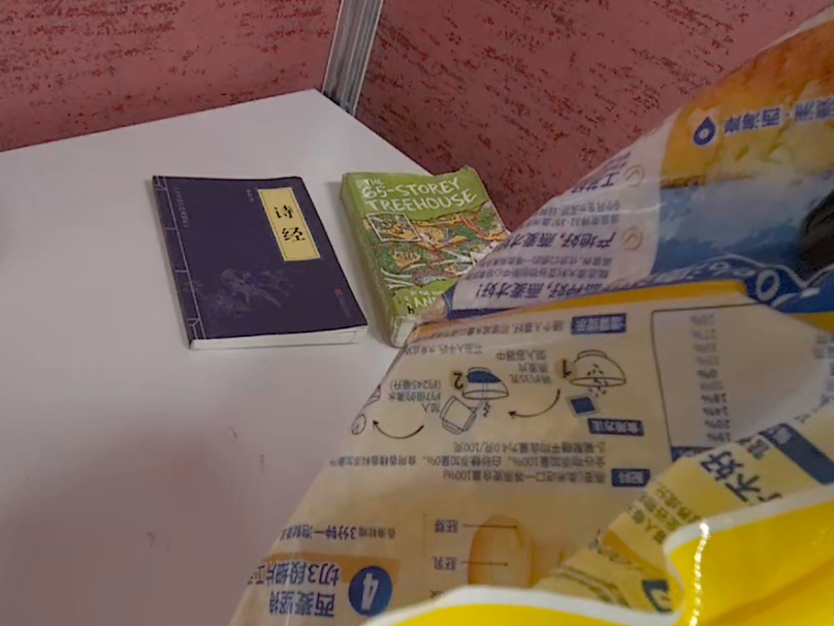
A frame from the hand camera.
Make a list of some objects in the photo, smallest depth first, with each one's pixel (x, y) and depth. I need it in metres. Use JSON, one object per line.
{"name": "dark purple book", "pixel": [254, 262], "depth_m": 0.538}
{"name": "green book", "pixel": [417, 235], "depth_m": 0.598}

